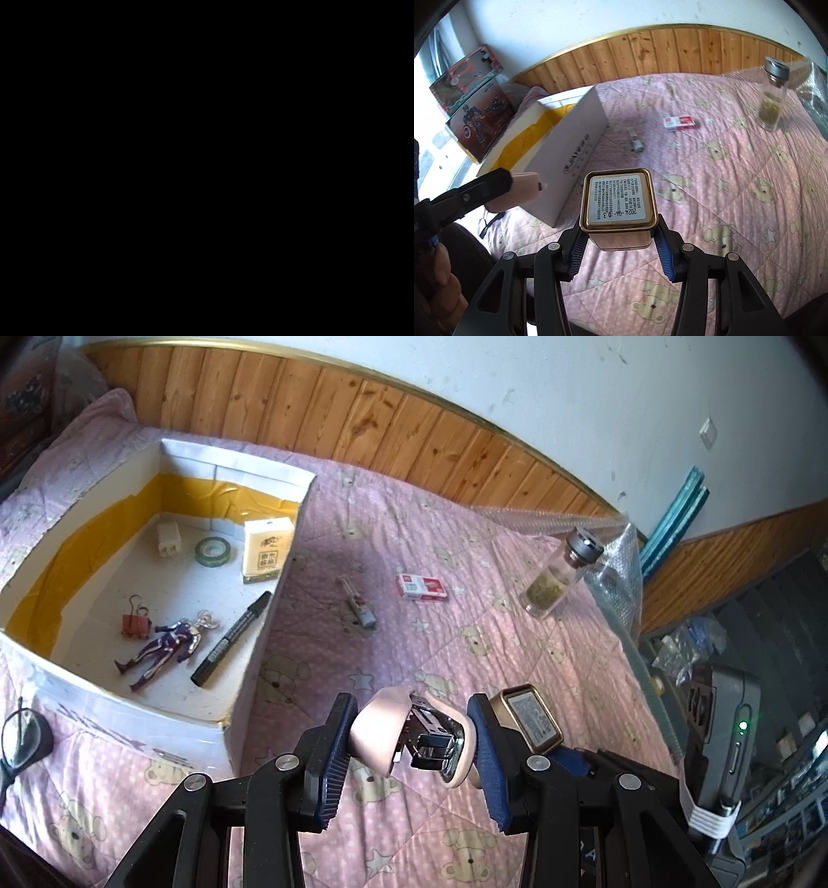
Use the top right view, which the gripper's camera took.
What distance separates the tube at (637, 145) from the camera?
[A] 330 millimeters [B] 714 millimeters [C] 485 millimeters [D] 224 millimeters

A

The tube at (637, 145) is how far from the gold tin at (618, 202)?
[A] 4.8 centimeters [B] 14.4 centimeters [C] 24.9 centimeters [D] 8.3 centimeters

C

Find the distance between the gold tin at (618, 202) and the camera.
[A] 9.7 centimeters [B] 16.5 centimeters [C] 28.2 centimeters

A

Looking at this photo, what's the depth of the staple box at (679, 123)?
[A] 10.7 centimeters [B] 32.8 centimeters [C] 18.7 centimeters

B

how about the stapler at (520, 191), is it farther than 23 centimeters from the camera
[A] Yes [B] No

B

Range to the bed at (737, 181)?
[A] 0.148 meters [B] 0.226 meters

B

